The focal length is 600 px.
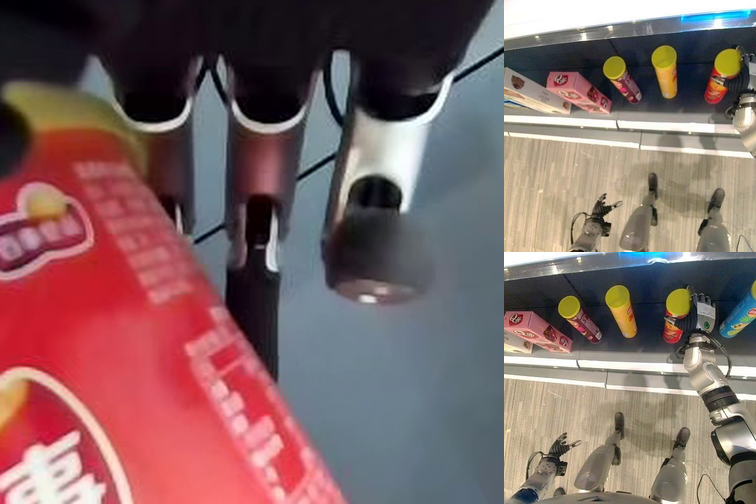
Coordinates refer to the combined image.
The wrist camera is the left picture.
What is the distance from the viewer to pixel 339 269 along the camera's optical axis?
0.397 feet

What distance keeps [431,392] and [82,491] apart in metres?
0.218

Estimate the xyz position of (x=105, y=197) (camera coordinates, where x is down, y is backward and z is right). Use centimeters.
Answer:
(-0.8, -8.9, -2.1)

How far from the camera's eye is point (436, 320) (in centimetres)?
27.0

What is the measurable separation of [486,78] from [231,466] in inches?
10.69

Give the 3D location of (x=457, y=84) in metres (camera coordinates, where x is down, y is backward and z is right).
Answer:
(-0.074, -0.302, 0.093)

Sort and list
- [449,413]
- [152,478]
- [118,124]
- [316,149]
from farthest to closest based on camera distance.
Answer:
[316,149], [449,413], [118,124], [152,478]

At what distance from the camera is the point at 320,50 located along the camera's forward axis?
8.0 centimetres

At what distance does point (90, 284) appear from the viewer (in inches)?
3.15

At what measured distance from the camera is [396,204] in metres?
0.126

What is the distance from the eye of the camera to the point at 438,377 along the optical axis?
0.263 meters

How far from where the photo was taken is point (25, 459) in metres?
0.070

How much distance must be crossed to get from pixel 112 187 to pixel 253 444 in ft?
0.141

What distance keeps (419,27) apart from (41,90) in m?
0.052

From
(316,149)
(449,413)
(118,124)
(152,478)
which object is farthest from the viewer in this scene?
(316,149)

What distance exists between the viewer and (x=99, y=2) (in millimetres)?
53

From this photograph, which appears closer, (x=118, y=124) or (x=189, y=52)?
(x=189, y=52)

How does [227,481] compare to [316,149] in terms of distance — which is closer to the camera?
[227,481]

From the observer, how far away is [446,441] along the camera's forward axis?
254 millimetres

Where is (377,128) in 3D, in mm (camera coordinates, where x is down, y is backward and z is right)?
(-22, -118, 23)

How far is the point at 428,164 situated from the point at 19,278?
0.245 m

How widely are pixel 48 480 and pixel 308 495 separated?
0.036 metres
